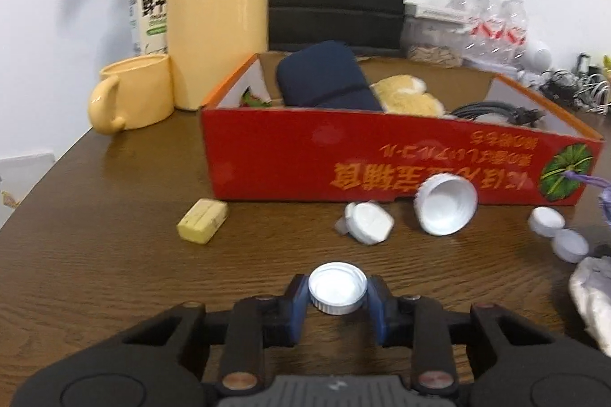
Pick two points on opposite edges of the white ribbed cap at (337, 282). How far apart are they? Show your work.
Real size ≈ 2.7 cm
Endpoints: (330, 314), (343, 262)
Apparent size = √((343 - 330)² + (314 - 262)²) = 54 px
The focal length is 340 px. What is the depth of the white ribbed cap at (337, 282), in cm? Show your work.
Distance from the camera = focal length × real size / apparent size = 340 × 2.7 / 54 = 17.0 cm
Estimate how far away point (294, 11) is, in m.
0.48
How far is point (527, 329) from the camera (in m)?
0.08
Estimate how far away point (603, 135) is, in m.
0.50
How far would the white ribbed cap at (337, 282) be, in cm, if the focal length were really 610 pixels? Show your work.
Distance from the camera = focal length × real size / apparent size = 610 × 2.7 / 54 = 30.5 cm
